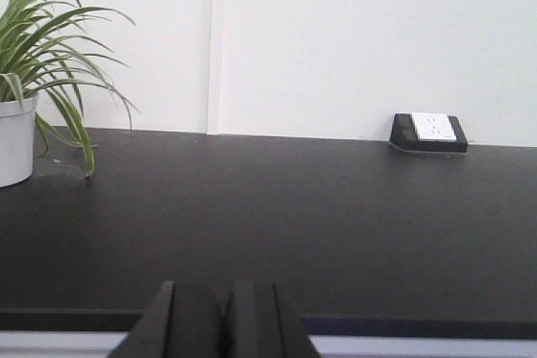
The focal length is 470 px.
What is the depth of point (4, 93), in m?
0.664
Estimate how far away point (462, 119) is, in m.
1.145
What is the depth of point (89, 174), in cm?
78.4
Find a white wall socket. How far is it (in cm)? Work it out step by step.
Location: (433, 127)
Endpoints: (414, 126), (451, 126)
Apparent size = 451 - 414 = 37 px
Real size ≈ 8.6 cm
Depth = focal length × real size / apparent size = 470 × 8.6 / 37 = 109.2 cm
